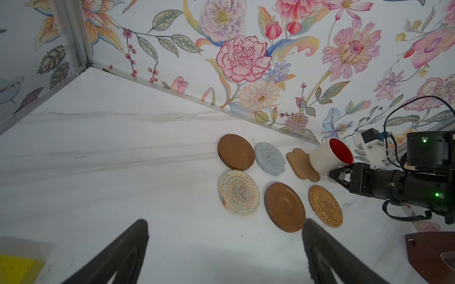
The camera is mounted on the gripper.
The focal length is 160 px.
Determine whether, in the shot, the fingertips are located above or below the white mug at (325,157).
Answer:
Below
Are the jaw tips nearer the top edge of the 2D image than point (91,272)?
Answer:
Yes
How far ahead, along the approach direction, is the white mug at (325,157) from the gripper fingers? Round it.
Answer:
About 31 centimeters
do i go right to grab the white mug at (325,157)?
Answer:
Yes
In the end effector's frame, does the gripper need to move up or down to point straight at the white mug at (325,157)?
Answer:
Down
